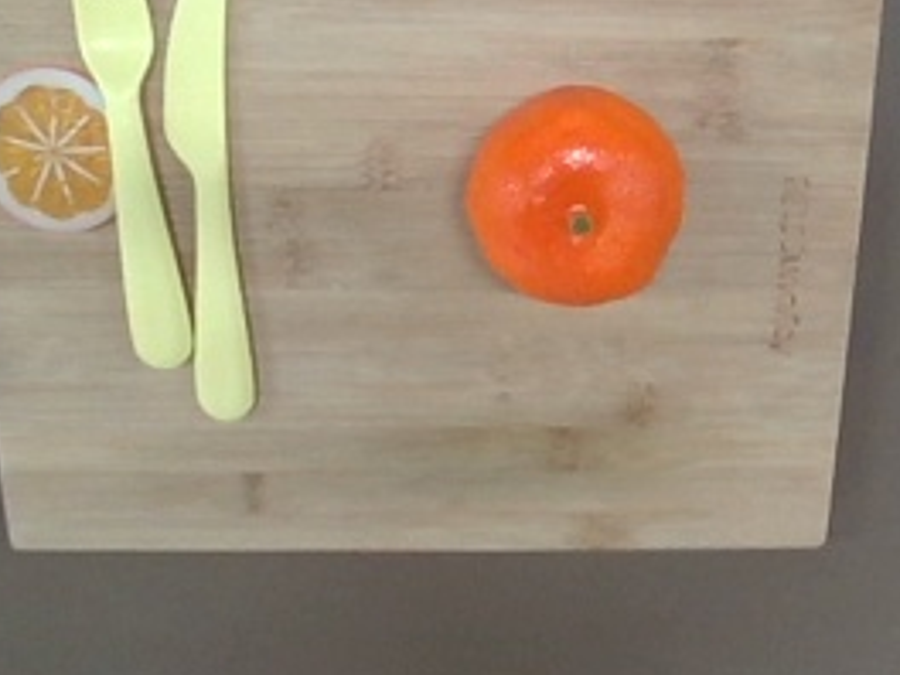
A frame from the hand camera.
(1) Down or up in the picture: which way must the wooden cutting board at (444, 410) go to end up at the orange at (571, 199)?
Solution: up
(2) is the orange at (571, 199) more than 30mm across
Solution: yep
